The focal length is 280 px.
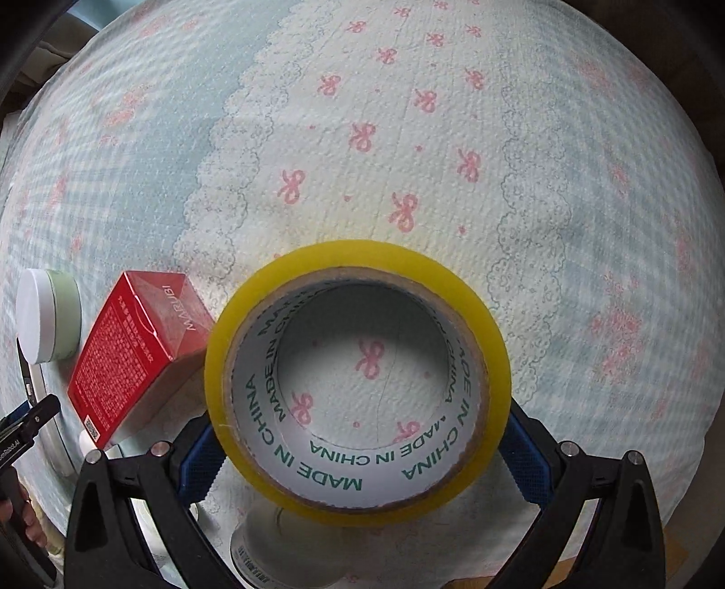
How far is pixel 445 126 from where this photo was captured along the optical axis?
0.103m

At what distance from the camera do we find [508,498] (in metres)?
0.109

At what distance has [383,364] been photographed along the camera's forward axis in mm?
109

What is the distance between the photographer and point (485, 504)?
110mm

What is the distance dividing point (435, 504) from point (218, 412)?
0.078m

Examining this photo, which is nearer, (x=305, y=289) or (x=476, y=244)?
(x=305, y=289)

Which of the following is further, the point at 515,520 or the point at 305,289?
the point at 515,520

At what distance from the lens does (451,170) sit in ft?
0.342

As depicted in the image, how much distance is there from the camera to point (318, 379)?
0.363 feet

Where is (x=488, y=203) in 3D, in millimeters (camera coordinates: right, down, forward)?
(53, -45, 104)

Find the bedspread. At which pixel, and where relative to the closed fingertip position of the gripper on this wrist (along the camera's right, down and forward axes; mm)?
(408,136), offset (19, -113, -25)

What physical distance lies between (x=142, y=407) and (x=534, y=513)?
0.216 meters

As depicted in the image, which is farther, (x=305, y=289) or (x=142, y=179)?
(x=142, y=179)

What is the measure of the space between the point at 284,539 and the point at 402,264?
0.166 metres

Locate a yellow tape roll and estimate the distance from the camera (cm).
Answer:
[358, 385], 11.0 cm

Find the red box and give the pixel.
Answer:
(136, 354)

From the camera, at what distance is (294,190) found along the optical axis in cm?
10.7

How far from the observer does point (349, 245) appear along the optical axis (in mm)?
69

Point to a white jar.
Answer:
[281, 548]

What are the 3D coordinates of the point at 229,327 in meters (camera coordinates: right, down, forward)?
(-0.038, 0.005, 0.073)

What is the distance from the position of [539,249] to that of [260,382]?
0.421ft
